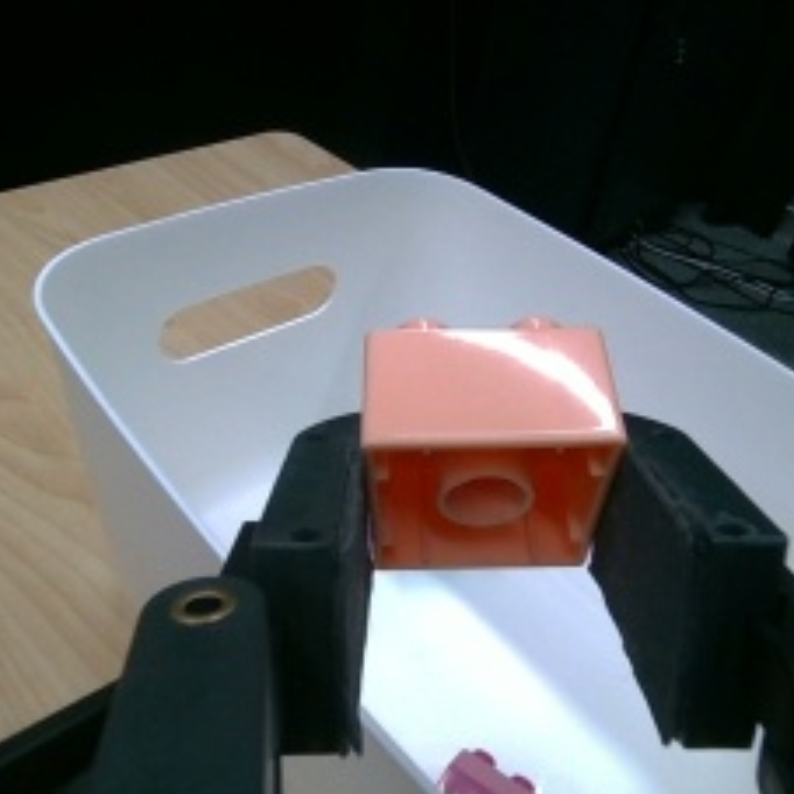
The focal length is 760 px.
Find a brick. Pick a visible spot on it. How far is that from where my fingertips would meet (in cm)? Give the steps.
Where the fingertips would meet: at (481, 478), depth ≈ 11.2 cm
Brick: at (487, 452), depth ≈ 9.1 cm
Ahead = object depth - fingertip depth = 9.1 - 11.2 = -2.1 cm
Right of the fingertips ≈ -0.1 cm
Down from the fingertips ≈ -0.5 cm
Total distance = sqrt(ahead^2 + right^2 + down^2) = sqrt((-2.1)^2 + (-0.1)^2 + (-0.5)^2) = 2.2 cm
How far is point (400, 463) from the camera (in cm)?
9.1
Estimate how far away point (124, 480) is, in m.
0.211
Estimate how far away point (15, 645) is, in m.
0.296
